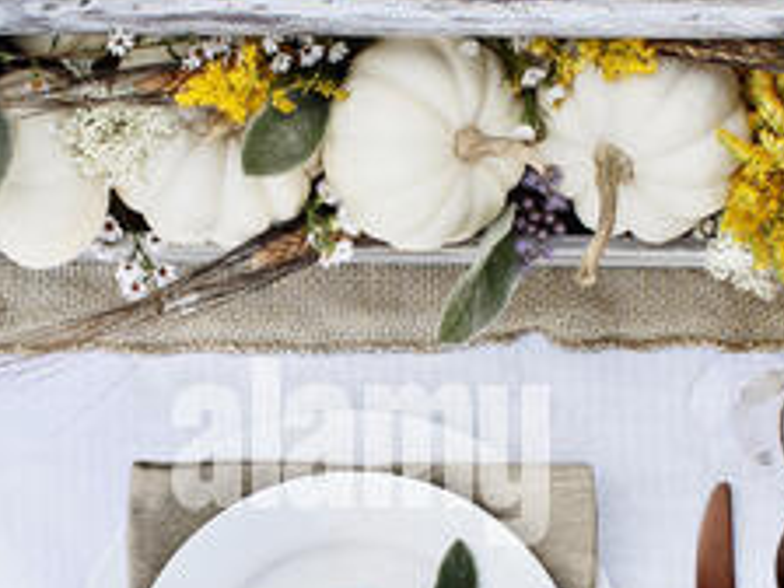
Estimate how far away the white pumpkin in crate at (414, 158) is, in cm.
65.8
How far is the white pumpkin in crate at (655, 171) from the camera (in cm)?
65.7
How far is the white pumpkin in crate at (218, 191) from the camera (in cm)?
68.8
